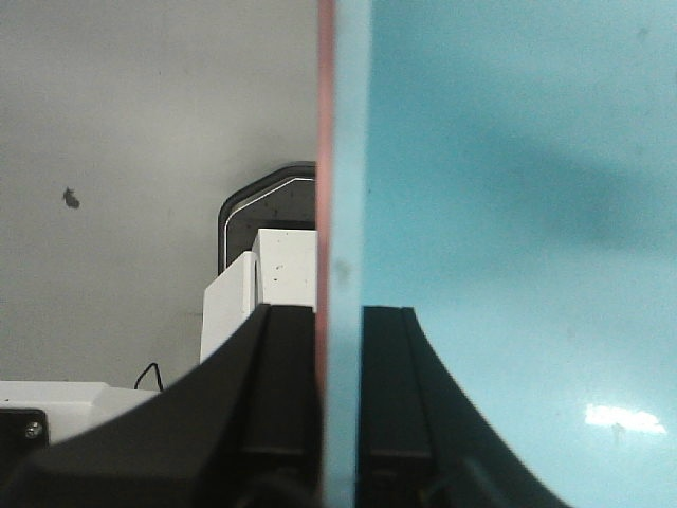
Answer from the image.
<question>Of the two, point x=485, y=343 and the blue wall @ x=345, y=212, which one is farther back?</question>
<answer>point x=485, y=343</answer>
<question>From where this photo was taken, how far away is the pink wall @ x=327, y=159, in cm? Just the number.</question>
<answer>8.2</answer>
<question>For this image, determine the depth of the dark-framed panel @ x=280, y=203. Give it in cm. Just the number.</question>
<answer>104.1</answer>
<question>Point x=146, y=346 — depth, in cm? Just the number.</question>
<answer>103.1</answer>
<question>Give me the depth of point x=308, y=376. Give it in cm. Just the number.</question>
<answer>9.3</answer>
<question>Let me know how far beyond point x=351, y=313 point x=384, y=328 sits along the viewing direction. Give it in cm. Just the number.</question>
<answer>2.2</answer>
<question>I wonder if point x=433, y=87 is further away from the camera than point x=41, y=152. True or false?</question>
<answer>False</answer>
